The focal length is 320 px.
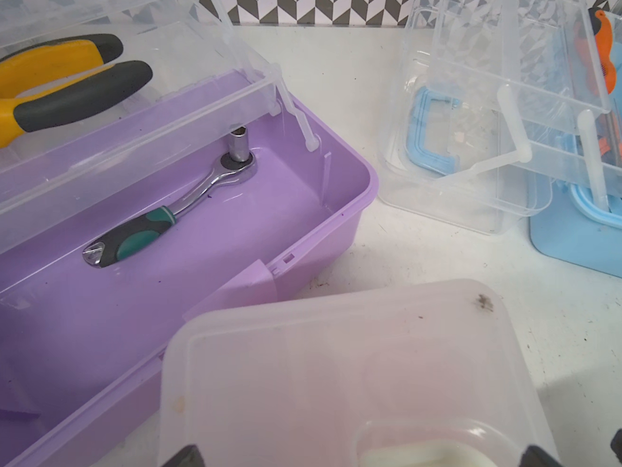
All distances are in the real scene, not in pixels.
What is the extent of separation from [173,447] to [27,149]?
216 millimetres

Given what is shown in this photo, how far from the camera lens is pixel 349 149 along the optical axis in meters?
0.24

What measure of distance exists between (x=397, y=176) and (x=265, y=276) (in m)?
0.18

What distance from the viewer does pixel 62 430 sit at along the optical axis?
0.15 m

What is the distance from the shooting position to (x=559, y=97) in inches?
8.33

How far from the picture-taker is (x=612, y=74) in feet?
1.00

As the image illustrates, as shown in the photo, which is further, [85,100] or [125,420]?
[85,100]

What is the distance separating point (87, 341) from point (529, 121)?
13.92 inches

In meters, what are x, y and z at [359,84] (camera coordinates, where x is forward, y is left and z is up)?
(0.421, -0.065, 0.175)

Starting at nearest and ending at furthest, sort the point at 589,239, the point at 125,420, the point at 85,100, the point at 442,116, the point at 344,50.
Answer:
1. the point at 125,420
2. the point at 85,100
3. the point at 589,239
4. the point at 442,116
5. the point at 344,50

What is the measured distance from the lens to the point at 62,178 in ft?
0.60

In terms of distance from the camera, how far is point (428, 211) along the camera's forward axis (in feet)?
1.03

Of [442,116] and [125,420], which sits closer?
[125,420]

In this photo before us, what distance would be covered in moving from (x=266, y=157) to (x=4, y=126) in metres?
0.18

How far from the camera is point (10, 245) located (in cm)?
18.5

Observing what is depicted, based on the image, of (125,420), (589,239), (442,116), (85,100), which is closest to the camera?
(125,420)

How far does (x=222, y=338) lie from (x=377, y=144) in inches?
11.39

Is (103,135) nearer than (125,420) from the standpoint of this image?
No

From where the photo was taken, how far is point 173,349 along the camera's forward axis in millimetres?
127

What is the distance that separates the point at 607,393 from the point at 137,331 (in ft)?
1.28

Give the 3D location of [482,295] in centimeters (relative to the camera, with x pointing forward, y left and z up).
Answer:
(13.3, -7.6, -2.6)

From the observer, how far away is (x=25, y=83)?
0.24m

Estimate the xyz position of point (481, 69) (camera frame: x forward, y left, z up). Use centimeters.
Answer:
(22.1, -11.8, 10.5)
